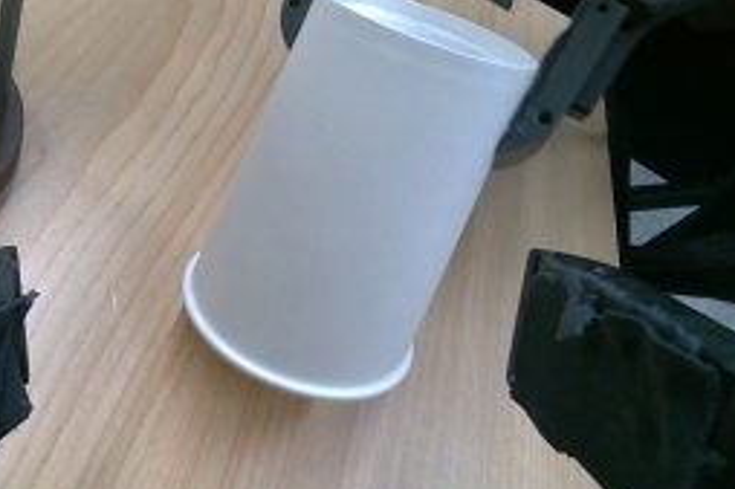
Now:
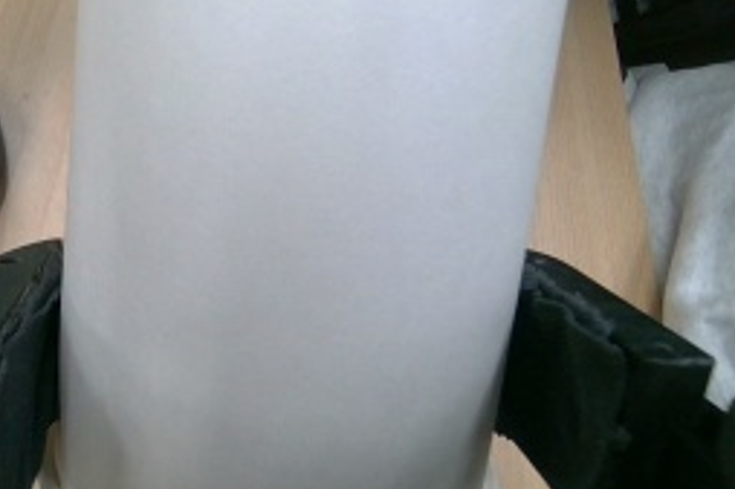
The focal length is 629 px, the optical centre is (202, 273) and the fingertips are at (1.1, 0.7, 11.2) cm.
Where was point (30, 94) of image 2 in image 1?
[60, 125]
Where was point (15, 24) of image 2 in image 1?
[67, 63]
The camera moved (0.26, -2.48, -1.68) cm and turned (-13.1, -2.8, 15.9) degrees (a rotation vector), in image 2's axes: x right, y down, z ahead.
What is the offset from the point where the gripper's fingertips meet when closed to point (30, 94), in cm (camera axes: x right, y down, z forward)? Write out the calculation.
In image 1: (60, 125)
Lens distortion: small
With the camera's turn undone = (60, 125) rotated by (13.1, 2.8, -15.9) degrees = (24, 12)
Disparity in y = 12 - 94 = -82 px
Pixels from centre = 12 - 273 = -261 px
Depth = (focal length × move down - pixels from centre × move ahead) / disparity = (629 × (-2.48) - (-261) × (-1.68)) / (-82) = (-1559.92 - 438.48) / (-82) = -1998.4 / (-82) = 24.4 cm
Right of the camera = (x - centre x) × depth / focal length = (30 - 202) × 24.4 / 629 = -6.7 cm
Down from the camera = (y - centre y) × depth / focal length = (94 - 273) × 24.4 / 629 = -6.9 cm
From the fingertips = (right, down, depth) - fingertips = (-6.7, -6.9, 24.4) - (1.1, 0.7, 11.2) = (-7.8, -7.6, 13.2) cm
Would the fingertips close on that exact spot? no
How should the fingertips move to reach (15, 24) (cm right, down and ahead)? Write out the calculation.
In image 1: (67, 63)
Lens distortion: small
With the camera's turn undone = (67, 63) rotated by (13.1, 2.8, -15.9) degrees = (9, -60)
Disparity in y = -60 - 24 = -84 px
Pixels from centre = -60 - 273 = -333 px
Depth = (focal length × move down - pixels from centre × move ahead) / disparity = (629 × (-2.48) - (-333) × (-1.68)) / (-84) = (-1559.92 - 559.44) / (-84) = -2119.36 / (-84) = 25.2 cm
Right of the camera = (x - centre x) × depth / focal length = (15 - 202) × 25.2 / 629 = -7.5 cm
Down from the camera = (y - centre y) × depth / focal length = (24 - 273) × 25.2 / 629 = -10.0 cm
From the fingertips = (right, down, depth) - fingertips = (-7.5, -10.0, 25.2) - (1.1, 0.7, 11.2) = (-8.6, -10.7, 14.0) cm
Would the fingertips close on that exact spot? no
